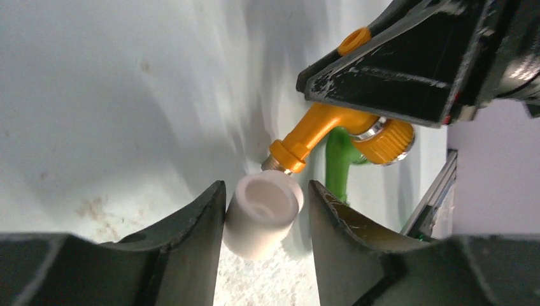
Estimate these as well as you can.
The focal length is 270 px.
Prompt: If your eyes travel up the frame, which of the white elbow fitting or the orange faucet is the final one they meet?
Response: The orange faucet

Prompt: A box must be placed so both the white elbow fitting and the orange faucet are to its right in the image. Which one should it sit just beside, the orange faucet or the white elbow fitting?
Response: The white elbow fitting

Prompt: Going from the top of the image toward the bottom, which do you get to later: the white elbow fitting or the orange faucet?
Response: The white elbow fitting

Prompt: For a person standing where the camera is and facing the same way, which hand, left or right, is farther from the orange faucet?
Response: Left

